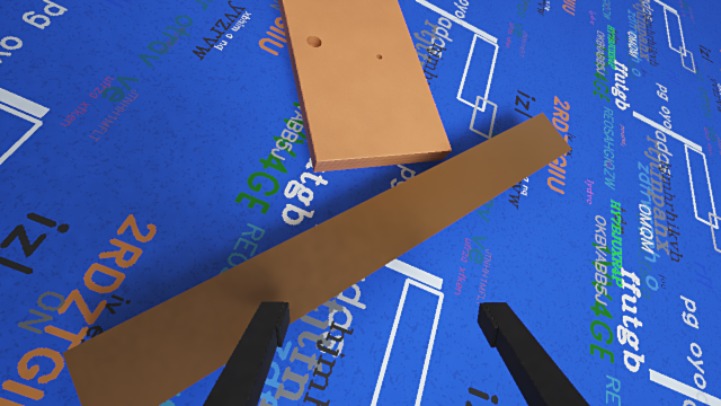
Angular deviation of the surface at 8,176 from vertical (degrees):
90°
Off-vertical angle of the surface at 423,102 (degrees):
90°
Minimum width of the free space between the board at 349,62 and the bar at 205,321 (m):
0.006 m
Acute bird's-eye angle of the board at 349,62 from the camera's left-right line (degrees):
76°
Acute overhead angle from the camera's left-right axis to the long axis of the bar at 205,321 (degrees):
32°
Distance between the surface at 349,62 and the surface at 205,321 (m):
0.172 m
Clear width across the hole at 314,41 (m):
0.010 m
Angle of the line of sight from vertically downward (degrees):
27°
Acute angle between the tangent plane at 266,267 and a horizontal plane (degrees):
0°
